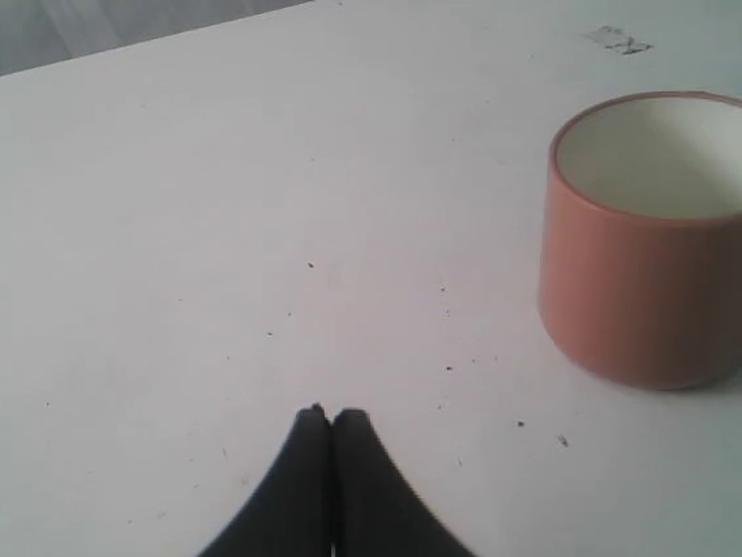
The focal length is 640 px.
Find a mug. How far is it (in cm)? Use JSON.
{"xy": [646, 248], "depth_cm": 20.5}
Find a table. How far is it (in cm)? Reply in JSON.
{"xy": [167, 260], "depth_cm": 38.2}
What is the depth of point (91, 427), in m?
0.295
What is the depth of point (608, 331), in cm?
23.9
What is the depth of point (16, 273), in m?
0.405
